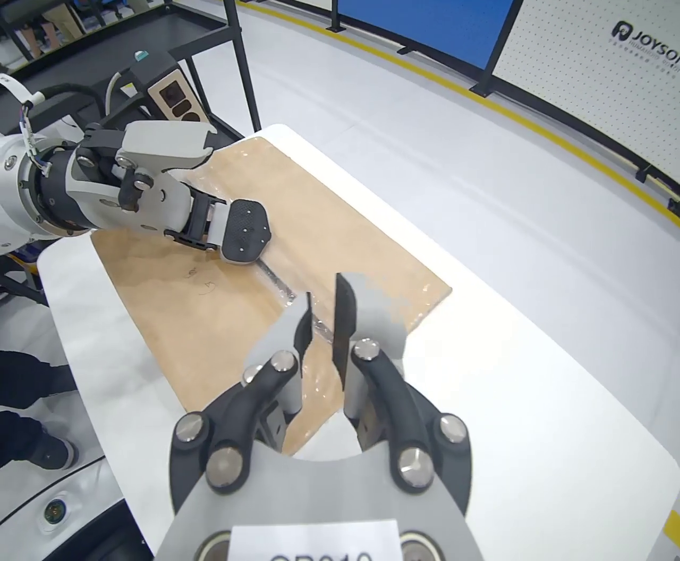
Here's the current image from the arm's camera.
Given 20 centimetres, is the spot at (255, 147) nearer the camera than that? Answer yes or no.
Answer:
No
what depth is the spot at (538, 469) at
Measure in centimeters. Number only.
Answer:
30.6
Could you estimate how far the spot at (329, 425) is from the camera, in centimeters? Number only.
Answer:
33.4
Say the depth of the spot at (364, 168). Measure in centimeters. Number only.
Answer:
144.8
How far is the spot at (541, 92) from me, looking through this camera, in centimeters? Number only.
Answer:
154.1
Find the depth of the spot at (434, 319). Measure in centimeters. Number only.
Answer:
39.2
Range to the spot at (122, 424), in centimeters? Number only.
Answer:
33.1
